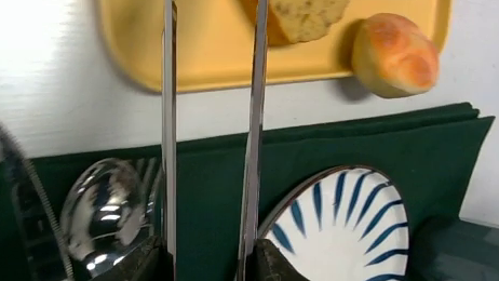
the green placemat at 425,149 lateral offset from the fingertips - 17.8 cm to the right
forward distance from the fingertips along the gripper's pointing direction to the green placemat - 18.4 cm
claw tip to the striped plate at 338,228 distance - 20.8 cm
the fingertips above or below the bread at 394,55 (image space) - below
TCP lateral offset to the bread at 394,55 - 11.5 cm to the right
